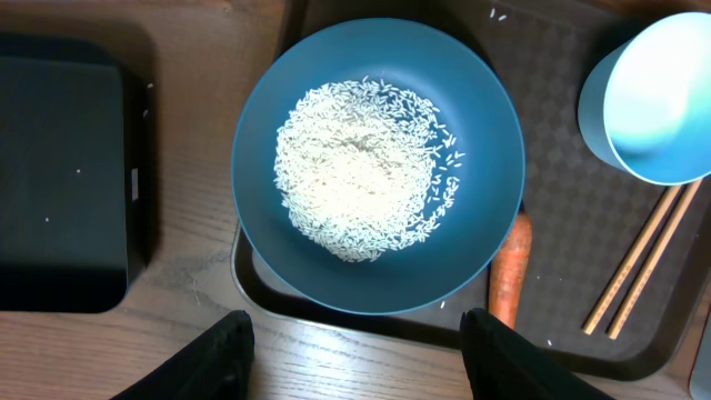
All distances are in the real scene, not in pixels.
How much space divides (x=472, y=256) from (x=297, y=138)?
0.162 m

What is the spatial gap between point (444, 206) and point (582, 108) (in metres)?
0.136

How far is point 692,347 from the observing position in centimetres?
34.9

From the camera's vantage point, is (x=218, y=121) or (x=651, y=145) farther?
(x=651, y=145)

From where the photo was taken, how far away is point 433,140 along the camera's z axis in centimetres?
29.1

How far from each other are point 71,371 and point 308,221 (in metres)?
0.241

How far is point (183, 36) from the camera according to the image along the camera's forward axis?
266 millimetres

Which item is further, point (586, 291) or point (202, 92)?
point (586, 291)

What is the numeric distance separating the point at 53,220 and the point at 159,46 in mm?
159

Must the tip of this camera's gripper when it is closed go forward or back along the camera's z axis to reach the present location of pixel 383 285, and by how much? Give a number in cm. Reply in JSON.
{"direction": "forward", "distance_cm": 19.4}

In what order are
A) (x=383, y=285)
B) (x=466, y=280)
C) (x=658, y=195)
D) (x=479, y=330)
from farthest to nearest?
(x=658, y=195), (x=383, y=285), (x=466, y=280), (x=479, y=330)

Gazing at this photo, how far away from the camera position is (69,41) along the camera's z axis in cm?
26.0

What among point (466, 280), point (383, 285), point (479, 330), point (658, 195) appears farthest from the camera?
point (658, 195)

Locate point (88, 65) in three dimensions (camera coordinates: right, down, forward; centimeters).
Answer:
(-19.9, -10.0, 26.3)

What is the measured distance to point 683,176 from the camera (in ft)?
0.926

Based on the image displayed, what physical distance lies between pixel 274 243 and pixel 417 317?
14.2 centimetres

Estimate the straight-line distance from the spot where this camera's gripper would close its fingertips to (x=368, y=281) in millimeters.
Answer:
200

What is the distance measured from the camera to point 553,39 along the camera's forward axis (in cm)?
28.6

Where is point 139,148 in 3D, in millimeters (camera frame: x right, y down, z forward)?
(-162, -39, 265)

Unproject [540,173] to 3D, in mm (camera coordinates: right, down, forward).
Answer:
(154, -23, 304)

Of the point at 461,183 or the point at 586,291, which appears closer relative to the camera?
the point at 461,183

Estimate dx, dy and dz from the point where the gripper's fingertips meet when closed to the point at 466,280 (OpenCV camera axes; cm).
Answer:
(8.0, 2.5, 17.0)

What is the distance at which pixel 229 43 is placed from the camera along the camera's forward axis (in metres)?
0.269

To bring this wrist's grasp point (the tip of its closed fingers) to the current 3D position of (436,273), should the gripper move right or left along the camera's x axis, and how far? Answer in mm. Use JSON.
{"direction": "right", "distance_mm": 62}

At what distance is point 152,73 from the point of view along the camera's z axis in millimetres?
268

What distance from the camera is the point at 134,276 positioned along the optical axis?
0.881 feet

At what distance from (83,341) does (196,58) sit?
25.2 cm
